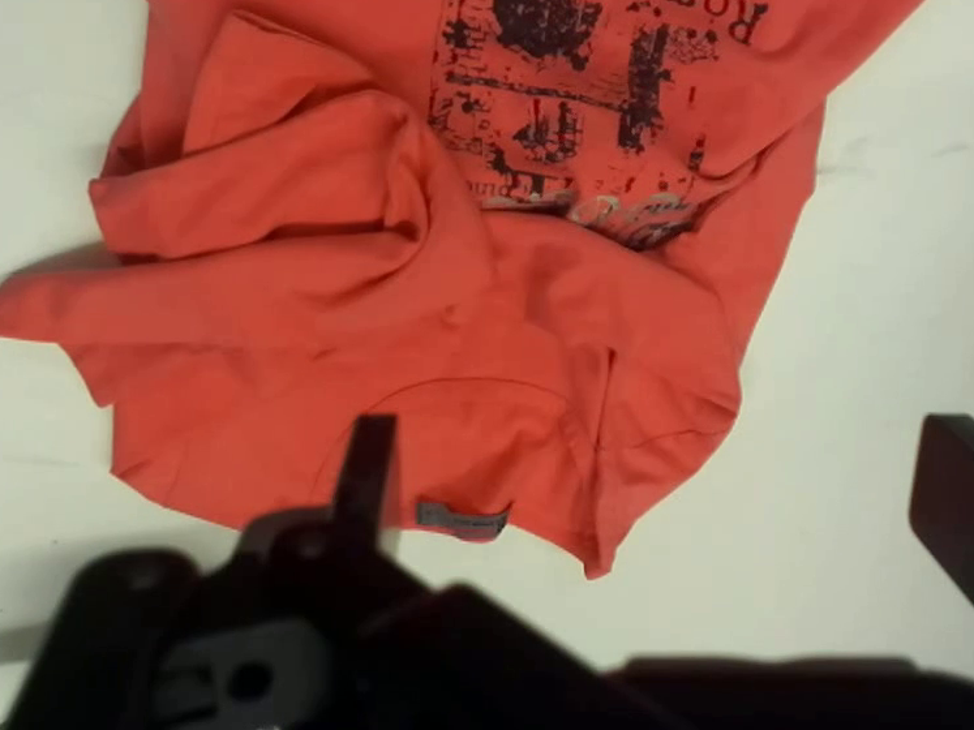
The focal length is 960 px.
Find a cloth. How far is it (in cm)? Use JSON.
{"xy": [453, 187], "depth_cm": 42.7}
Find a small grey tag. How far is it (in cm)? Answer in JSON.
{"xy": [470, 525], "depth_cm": 52.6}
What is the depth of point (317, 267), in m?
0.431
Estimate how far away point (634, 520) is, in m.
0.569
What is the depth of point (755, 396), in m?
0.539
